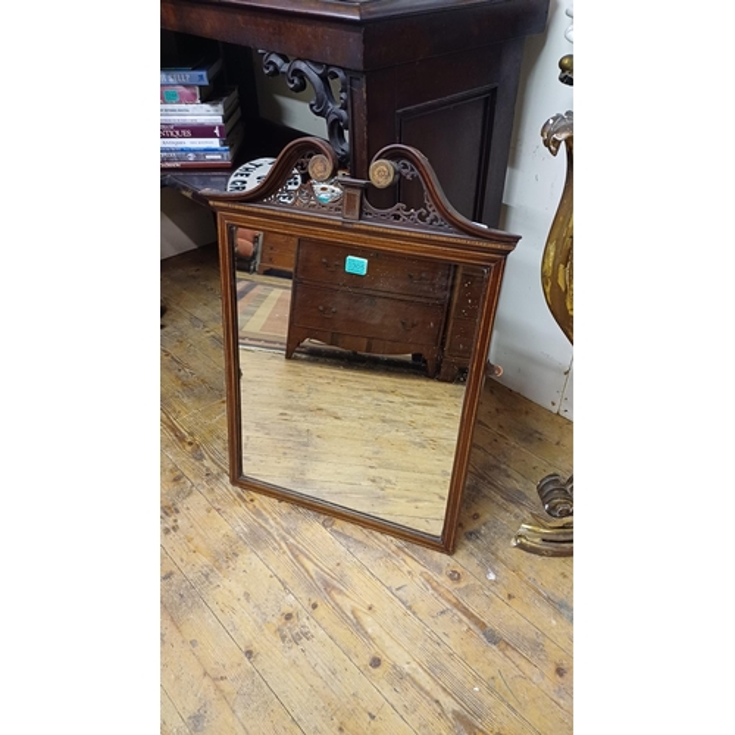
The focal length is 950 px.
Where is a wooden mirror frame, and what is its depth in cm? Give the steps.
Pixel: (377, 235)
Edge pixels: (324, 141), (406, 538)
Apparent size = sqrt((406 - 324)^2 + (538 - 141)^2) = 405 px
Physical size ≈ 69.0 cm
Distance from the camera = focal length * physical size / apparent size = 950 * 69.0 / 405 = 161.9 cm
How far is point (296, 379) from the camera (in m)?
1.898
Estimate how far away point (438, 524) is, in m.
1.889
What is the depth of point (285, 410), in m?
1.934
